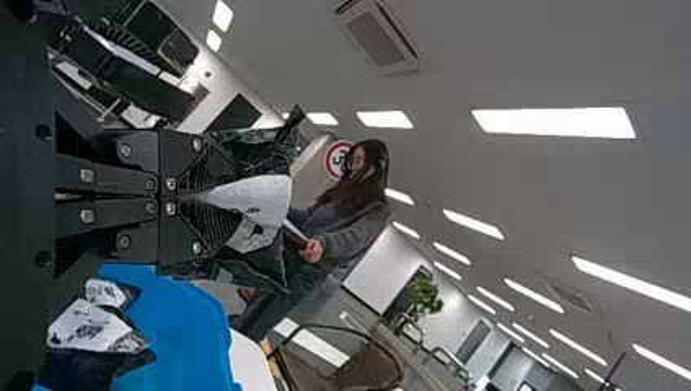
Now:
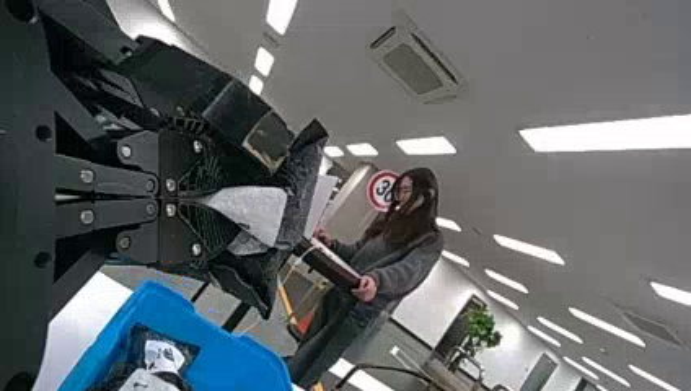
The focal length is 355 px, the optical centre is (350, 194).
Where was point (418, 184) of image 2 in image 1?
[370, 155]
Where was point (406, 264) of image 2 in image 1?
[353, 230]
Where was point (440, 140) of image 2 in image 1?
[399, 115]
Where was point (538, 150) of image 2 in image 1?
[488, 131]
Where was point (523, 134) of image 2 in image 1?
[475, 114]
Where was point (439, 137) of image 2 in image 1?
[397, 112]
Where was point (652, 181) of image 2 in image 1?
[582, 166]
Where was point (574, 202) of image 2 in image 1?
[516, 182]
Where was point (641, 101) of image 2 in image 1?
[578, 92]
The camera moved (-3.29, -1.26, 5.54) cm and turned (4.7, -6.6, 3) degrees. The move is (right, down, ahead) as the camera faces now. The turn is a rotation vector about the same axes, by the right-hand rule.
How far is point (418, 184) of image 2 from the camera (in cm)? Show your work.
Same point in image 1: (370, 155)
Lens distortion: small
With the camera's turn undone = (370, 155) rotated by (-4.7, 6.6, -3) degrees = (410, 182)
Disparity in x = 410 - 418 = -8 px, too small to triangulate
Depth by eye ≈ 172.3 cm
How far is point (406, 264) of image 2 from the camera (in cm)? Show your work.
Same point in image 1: (353, 230)
Lens distortion: small
With the camera's turn undone = (353, 230) rotated by (-4.7, 6.6, -3) degrees = (397, 259)
Disparity in x = 397 - 406 = -9 px, too small to triangulate
Depth by eye ≈ 145.8 cm
